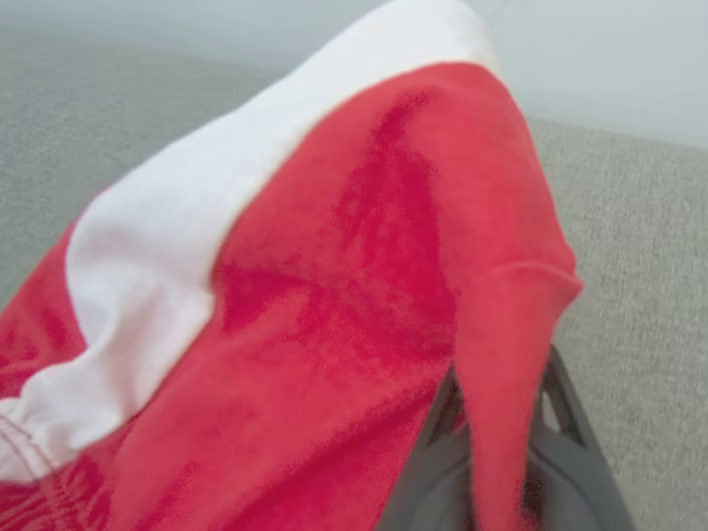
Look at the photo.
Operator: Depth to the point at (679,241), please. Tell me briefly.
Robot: Estimated at 189mm.
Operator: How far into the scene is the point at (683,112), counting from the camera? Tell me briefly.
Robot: Somewhere near 378mm.
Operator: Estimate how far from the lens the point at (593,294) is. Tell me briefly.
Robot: That's 177mm.
